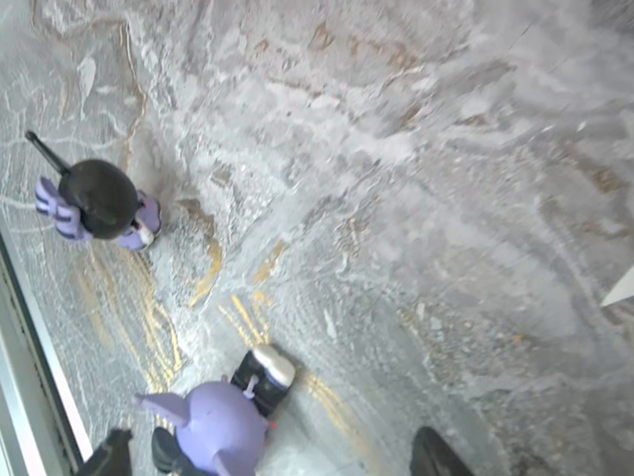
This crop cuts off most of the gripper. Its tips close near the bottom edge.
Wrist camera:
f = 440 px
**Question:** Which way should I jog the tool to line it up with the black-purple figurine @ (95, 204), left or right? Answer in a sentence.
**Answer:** The lateral correction needed for the black-purple figurine @ (95, 204) is to the left.

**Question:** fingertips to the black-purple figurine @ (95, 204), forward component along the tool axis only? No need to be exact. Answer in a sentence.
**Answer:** Ignoring sideways offset, the black-purple figurine @ (95, 204) is ahead of the fingertips along the gripper's pointing direction by 10 cm.

